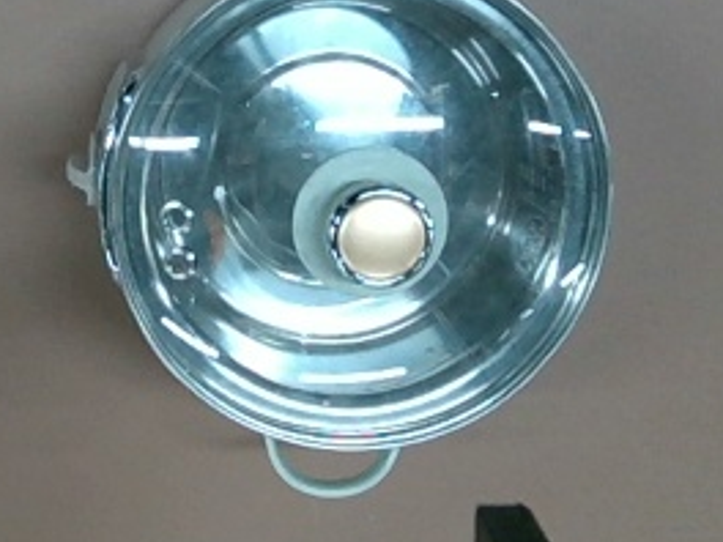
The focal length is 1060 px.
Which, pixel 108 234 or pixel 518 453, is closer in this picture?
pixel 108 234

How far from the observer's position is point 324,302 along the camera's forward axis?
594mm

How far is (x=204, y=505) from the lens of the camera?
67.5cm

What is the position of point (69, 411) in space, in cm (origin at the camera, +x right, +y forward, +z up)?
(-17.9, 64.5, -8.6)

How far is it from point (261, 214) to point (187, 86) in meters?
0.09

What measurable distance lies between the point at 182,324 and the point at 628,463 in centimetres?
33.3

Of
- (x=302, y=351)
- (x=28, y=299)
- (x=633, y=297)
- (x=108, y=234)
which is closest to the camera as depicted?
(x=108, y=234)

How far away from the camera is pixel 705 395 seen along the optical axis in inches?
27.96

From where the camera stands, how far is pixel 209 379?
1.698ft

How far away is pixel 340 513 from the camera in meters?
0.69

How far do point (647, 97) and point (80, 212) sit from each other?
34.6 centimetres

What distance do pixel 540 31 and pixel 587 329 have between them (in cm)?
24.7

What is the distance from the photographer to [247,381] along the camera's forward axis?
1.749 ft

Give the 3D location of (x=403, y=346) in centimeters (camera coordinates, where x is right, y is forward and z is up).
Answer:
(2.1, 58.8, -3.9)

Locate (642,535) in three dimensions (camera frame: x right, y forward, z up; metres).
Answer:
(0.177, 0.729, -0.167)

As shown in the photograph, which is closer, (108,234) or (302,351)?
(108,234)

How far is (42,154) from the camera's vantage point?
600 millimetres

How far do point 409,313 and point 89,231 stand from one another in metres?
0.19

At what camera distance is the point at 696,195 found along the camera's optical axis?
67.3 cm

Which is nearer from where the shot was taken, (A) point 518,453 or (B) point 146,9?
(B) point 146,9

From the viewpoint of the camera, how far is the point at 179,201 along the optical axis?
0.55 metres

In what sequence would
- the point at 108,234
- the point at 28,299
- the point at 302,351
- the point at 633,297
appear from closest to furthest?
1. the point at 108,234
2. the point at 302,351
3. the point at 28,299
4. the point at 633,297

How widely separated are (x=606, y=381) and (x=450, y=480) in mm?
115
